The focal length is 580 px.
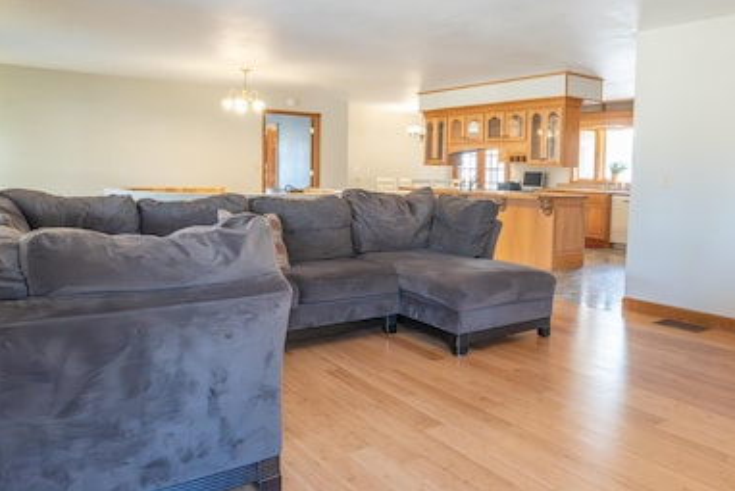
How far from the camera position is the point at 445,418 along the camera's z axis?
272cm

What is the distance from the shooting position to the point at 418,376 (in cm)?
328

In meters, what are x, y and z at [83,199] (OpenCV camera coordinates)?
(-1.76, -0.30, 4.01)

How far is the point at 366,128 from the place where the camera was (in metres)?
11.5

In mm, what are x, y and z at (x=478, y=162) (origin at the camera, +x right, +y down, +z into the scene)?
(1712, -1267, 8632)

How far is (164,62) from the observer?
24.2 feet

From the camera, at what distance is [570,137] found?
6627mm

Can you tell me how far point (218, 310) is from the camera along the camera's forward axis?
198 centimetres

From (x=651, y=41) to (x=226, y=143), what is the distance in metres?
6.78

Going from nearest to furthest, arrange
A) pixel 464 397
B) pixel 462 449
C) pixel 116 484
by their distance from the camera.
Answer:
pixel 116 484
pixel 462 449
pixel 464 397

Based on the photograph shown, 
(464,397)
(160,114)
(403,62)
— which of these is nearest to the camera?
(464,397)

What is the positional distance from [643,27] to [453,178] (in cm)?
507

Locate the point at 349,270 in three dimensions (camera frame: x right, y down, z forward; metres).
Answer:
(-0.10, 0.16, 3.92)

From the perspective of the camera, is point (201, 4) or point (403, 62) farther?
point (403, 62)

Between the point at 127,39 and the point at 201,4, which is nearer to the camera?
the point at 201,4

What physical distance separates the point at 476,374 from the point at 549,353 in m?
0.65

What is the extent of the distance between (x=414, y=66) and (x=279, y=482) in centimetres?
538

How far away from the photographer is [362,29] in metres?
4.97

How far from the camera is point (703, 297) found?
14.0 ft

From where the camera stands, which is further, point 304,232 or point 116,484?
point 304,232

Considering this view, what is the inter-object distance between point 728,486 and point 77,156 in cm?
887

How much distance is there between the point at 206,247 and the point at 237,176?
780cm

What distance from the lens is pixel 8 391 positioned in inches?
68.9
